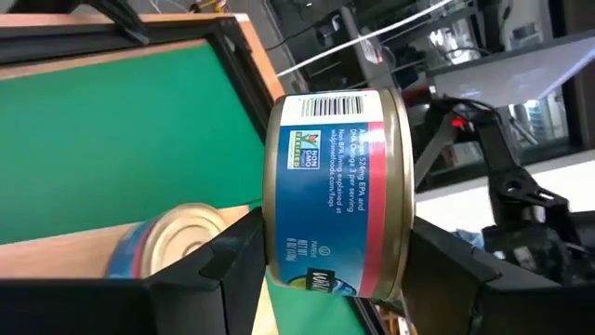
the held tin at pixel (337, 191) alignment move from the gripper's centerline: 0.001 m right, 0.020 m up
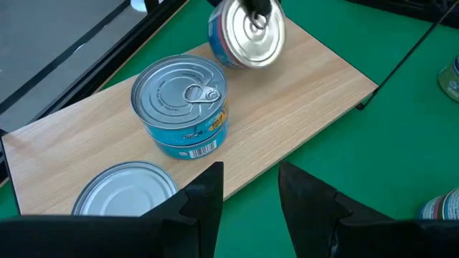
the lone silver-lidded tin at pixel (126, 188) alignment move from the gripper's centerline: 0.097 m left, 0.054 m down
